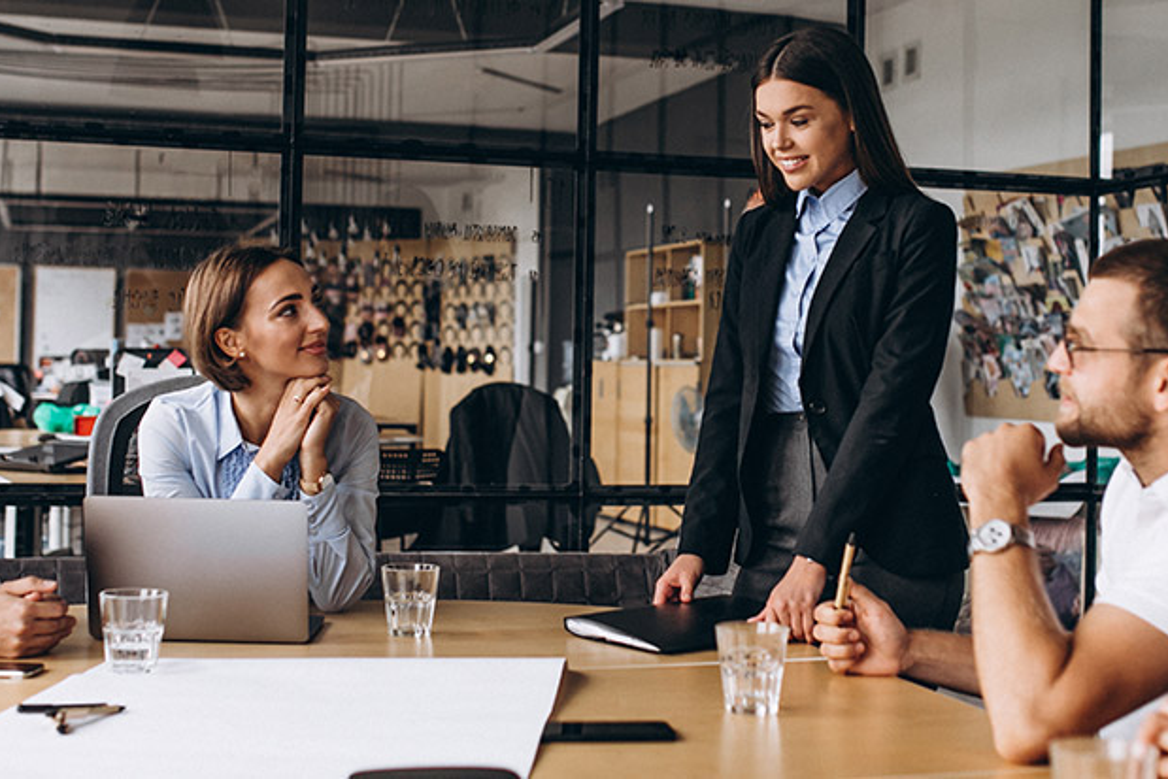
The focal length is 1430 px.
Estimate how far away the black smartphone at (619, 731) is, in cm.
143.8
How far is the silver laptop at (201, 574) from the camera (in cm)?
191.7
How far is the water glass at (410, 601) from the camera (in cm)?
202.3
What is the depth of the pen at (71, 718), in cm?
148.4
